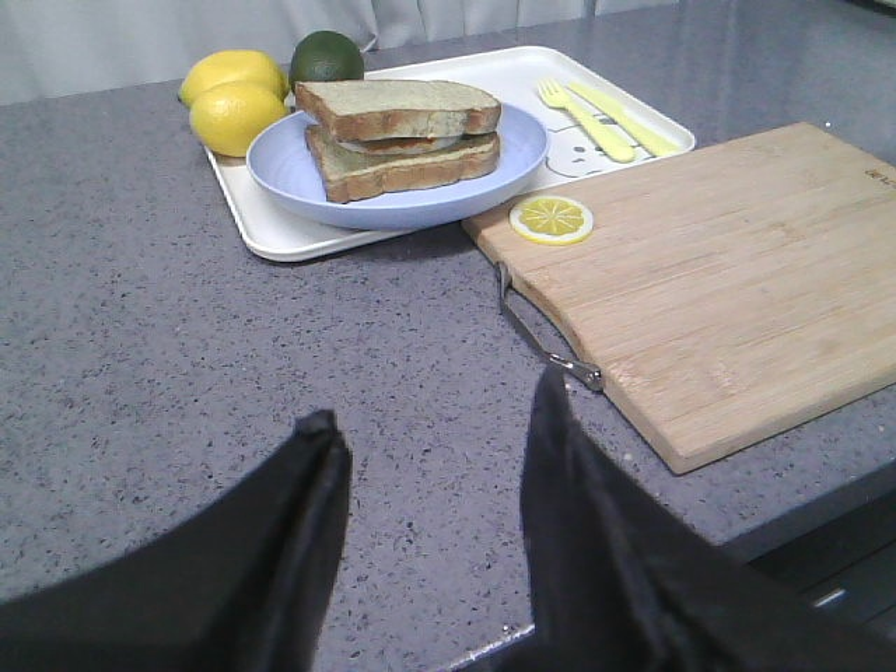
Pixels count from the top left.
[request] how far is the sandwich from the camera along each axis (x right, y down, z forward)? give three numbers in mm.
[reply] -44, -116, 472
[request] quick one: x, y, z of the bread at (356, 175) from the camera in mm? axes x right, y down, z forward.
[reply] -65, -90, 480
